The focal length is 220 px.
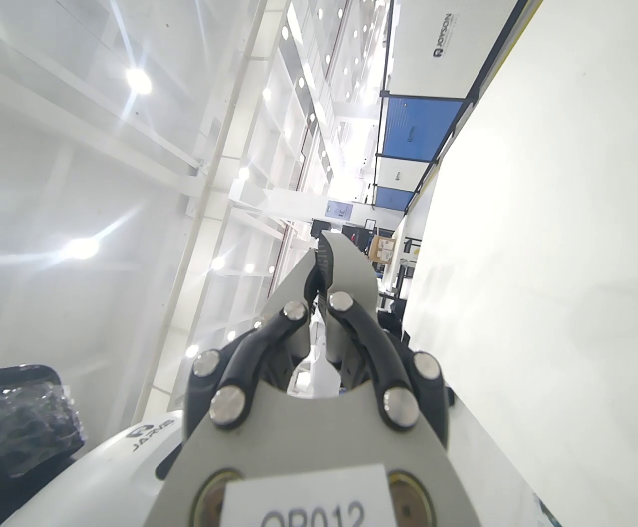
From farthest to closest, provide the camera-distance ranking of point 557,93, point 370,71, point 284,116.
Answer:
point 370,71 > point 284,116 > point 557,93

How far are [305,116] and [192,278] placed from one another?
391.5 cm

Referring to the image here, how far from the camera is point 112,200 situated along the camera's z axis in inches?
101.41

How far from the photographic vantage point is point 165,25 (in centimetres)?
266.6

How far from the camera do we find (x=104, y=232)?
257.3 cm

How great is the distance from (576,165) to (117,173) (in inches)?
145.35

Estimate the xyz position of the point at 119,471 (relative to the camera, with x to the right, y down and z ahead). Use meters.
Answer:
(-0.283, 0.297, 0.288)

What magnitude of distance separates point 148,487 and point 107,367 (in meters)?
3.882

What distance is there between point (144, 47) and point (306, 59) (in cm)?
259.1

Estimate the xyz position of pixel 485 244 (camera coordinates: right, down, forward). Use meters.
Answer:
(0.220, -0.004, 0.320)

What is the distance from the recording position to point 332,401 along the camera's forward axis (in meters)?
0.060

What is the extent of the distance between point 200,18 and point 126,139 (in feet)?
6.413

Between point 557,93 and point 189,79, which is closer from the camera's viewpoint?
point 557,93

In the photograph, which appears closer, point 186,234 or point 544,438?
point 544,438

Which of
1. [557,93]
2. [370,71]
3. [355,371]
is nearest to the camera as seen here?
[355,371]

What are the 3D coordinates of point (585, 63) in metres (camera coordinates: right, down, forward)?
(0.235, -0.171, 0.205)

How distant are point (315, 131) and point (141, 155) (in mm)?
3432

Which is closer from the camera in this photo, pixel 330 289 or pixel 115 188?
pixel 330 289

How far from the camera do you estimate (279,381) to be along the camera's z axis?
7.8 cm

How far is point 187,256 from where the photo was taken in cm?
331.6

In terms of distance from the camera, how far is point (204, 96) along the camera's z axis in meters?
3.243

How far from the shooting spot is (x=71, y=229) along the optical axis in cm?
232.3

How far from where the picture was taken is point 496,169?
335 millimetres
